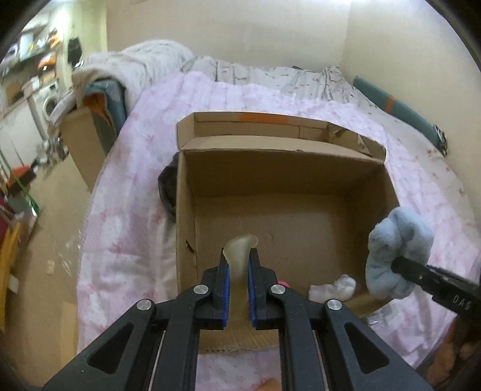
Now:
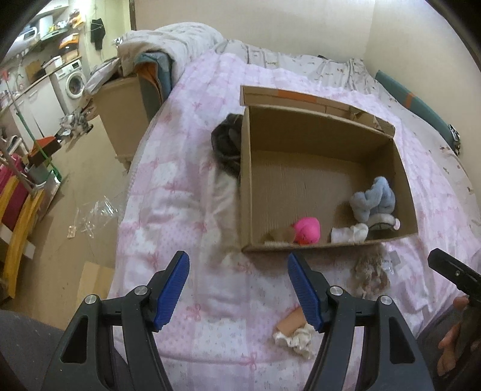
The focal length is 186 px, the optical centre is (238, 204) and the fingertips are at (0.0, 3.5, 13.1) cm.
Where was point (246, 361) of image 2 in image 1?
out of view
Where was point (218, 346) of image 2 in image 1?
out of view
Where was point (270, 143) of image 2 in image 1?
[223, 187]
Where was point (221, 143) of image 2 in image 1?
[169, 190]
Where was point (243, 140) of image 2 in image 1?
[178, 194]
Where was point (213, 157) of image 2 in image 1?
[163, 206]
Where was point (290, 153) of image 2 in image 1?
[252, 197]
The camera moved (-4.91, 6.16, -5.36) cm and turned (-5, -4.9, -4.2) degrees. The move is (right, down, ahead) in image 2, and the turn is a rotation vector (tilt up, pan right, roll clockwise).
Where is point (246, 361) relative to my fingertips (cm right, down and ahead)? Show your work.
Same point in image 1: out of view, so can't triangulate
Depth ≈ 15.5 cm
Right of the camera ≈ 0.9 cm
Down from the camera ≈ 17.8 cm
Offset = (right, down, depth) - fingertips = (0.9, 17.8, 15.5) - (0.0, 3.5, 13.1) = (0.9, 14.3, 2.4) cm
Is that point where the fingertips would close? no
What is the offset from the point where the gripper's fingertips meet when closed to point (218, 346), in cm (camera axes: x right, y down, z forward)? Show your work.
Same point in image 1: out of view, so can't triangulate
Depth ≈ 16.7 cm
Right of the camera ≈ -2.3 cm
Down from the camera ≈ 16.3 cm
Offset = (right, down, depth) - fingertips = (-2.3, 16.3, 16.7) - (0.0, 3.5, 13.1) = (-2.3, 12.8, 3.6) cm
Is that point where the fingertips would close? no
